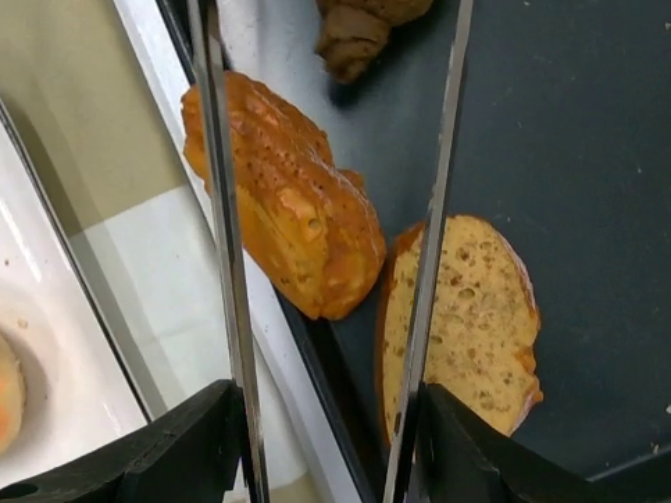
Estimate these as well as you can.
1. Seen from the wrist camera, is moving the long golden roll at (x=289, y=196) toward the bread slice at (x=461, y=321) a move to the right or to the left?
right
2. Say right or left: which way should the black tray at (x=614, y=203) move to be centred horizontally in this photo?
left
3. The black tray at (x=614, y=203) is the target. Which way does the dark brown pastry at (x=364, y=21) have to move in the image to reach it, right or left?
right
4. Take the black tray at (x=614, y=203) as the reference point: in the frame, is the bread slice at (x=461, y=321) up or down from it?
down
